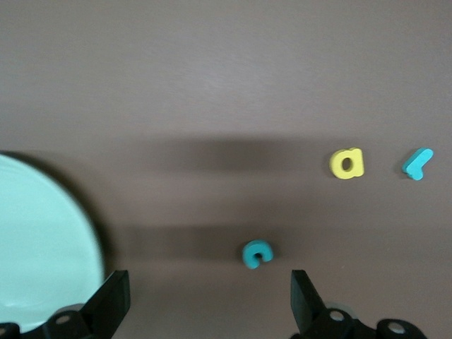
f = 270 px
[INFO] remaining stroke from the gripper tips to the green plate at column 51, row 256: 0.085 meters
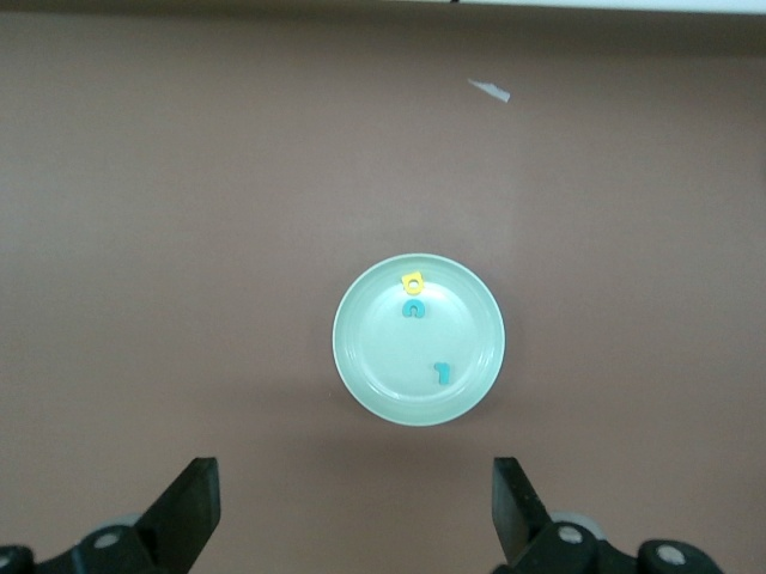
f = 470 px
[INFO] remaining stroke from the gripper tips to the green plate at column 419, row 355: 0.385 meters
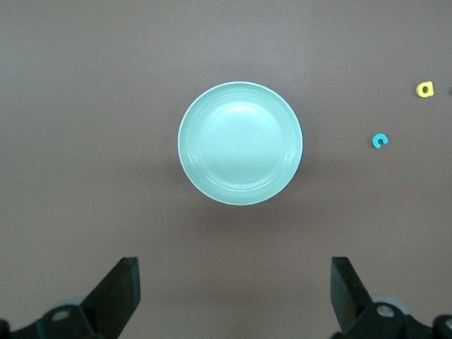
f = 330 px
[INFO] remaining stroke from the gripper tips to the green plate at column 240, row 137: 0.375 meters
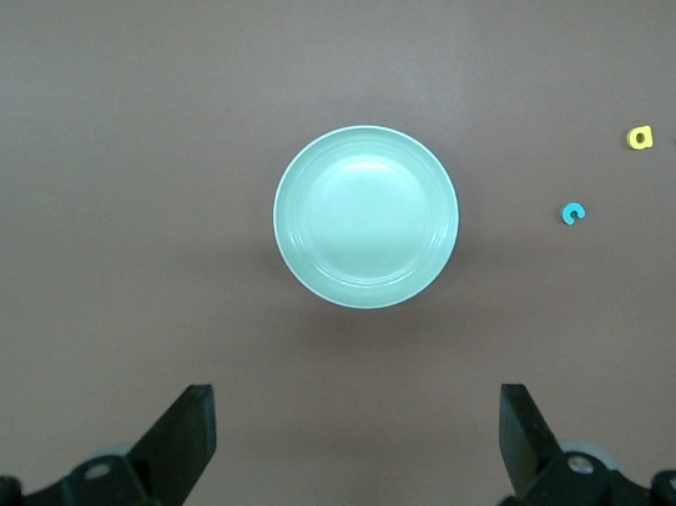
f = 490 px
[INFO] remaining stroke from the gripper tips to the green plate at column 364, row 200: 0.376 meters
